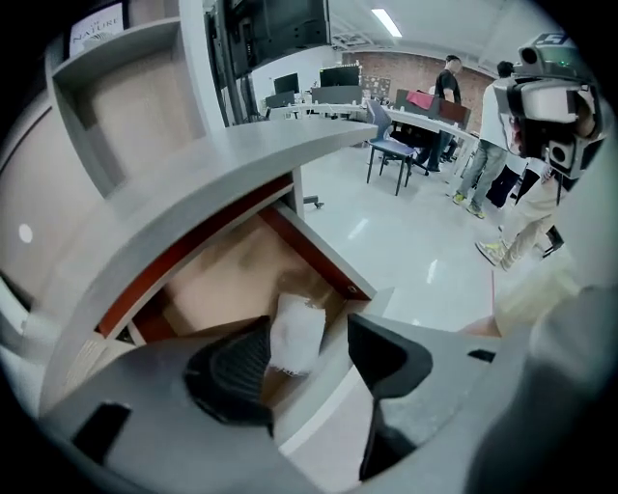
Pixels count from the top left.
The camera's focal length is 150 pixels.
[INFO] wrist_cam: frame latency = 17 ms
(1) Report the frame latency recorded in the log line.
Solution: The frame latency recorded is 17 ms.
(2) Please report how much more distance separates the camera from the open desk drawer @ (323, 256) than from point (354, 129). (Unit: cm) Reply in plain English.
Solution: That's about 6 cm.
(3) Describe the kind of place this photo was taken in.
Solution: It looks like an indoor office or lab with a shiny, pale floor.
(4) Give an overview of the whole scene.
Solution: A gripper with two dark fingers is positioned over an open wooden drawer that holds a small whitish item. Behind it is a bright room with desks, monitors, a chair and a few people standing on the right. A shelf unit stands at the upper left, and some robotic-looking equipment is at the upper right.
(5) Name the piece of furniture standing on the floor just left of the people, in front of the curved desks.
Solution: A blue-grey chair
